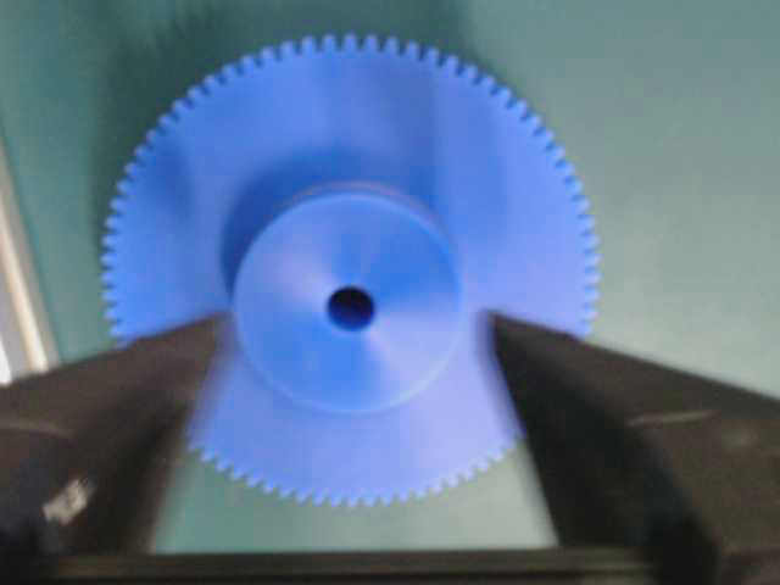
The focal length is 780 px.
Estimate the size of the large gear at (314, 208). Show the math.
True size ≈ 12.6 cm
Endpoints: (218, 71), (491, 461)
Apparent size = sqrt((491 - 218)^2 + (461 - 71)^2) = 476 px
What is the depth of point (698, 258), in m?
0.210
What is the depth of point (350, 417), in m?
0.209
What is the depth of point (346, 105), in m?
0.184
